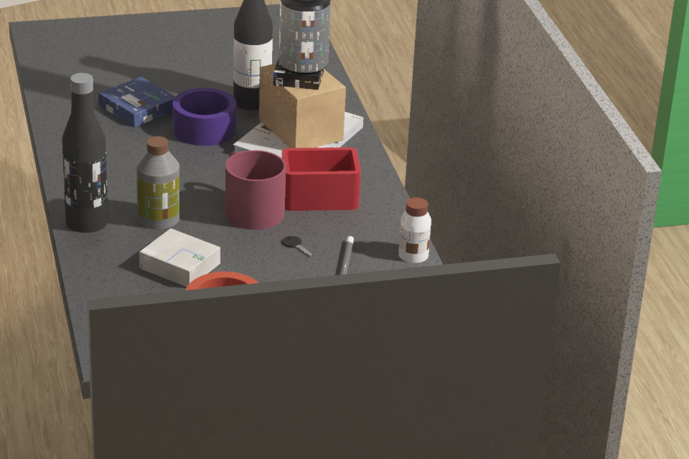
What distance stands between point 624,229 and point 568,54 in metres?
0.31

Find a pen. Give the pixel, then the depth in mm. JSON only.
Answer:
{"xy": [347, 255], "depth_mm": 2666}

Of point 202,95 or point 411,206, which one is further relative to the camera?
point 202,95

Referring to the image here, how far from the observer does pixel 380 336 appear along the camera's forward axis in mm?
2217

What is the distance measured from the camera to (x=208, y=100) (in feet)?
9.78

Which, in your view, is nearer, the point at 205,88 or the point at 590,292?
the point at 590,292

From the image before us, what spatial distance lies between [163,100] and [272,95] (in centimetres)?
19.5

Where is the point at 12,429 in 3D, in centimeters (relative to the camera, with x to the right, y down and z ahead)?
(-64.0, 38.7, 370.0)

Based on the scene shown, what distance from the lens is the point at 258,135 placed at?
2.92 m

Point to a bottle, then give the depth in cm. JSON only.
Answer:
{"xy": [158, 186], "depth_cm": 268.3}

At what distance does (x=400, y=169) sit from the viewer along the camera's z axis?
459.1cm

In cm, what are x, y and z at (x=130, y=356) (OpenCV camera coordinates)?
(-24.0, 14.2, 214.8)

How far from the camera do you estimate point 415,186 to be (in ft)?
11.66

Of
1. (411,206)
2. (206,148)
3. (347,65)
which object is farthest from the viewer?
(347,65)

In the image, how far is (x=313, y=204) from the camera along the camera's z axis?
277.6cm

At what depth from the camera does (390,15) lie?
529.0cm

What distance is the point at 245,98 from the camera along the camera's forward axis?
118.67 inches

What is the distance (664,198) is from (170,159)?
6.396 ft

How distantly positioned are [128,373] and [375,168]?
0.82 metres
